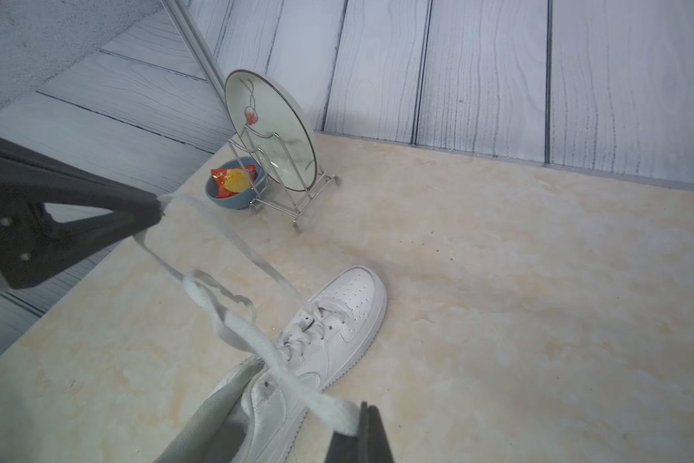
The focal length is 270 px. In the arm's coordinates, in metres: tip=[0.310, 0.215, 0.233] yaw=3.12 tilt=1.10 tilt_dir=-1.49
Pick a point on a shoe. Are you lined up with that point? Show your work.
Shoe: pixel (328, 332)
Going straight down, the gripper lands at: (404, 451)
Offset right in the image ≈ -0.063 m
Offset up in the image ≈ 0.091 m
Image right, in the arm's axes = (cos(yaw), sin(yaw)) = (cos(3.12), sin(3.12)) = (-1.000, 0.022)
Image up, in the arm's axes = (-sin(yaw), cos(yaw)) = (-0.022, -1.000)
Move = offset right · image right + offset up · image up = -0.063 · (-1.000, 0.022) + 0.091 · (-0.022, -1.000) = (0.061, -0.092) m
Target = tip + move = (0.310, 0.215) + (0.061, -0.092) = (0.371, 0.123) m
Length of the move = √(0.061² + (-0.092)²) = 0.110 m
Lined up (within 0.02 m)? 0.110 ≥ 0.02, so no
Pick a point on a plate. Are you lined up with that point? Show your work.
Plate: pixel (263, 108)
Going straight down, the gripper lands at: (404, 451)
Offset right in the image ≈ -0.159 m
Offset up in the image ≈ 0.385 m
Image right, in the arm's axes = (cos(yaw), sin(yaw)) = (cos(3.12), sin(3.12)) = (-1.000, 0.022)
Image up, in the arm's axes = (-sin(yaw), cos(yaw)) = (-0.022, -1.000)
Move = offset right · image right + offset up · image up = -0.159 · (-1.000, 0.022) + 0.385 · (-0.022, -1.000) = (0.151, -0.388) m
Target = tip + move = (0.310, 0.215) + (0.151, -0.388) = (0.461, -0.173) m
Length of the move = √(0.151² + (-0.388)²) = 0.416 m
Lined up (within 0.02 m)? 0.416 ≥ 0.02, so no
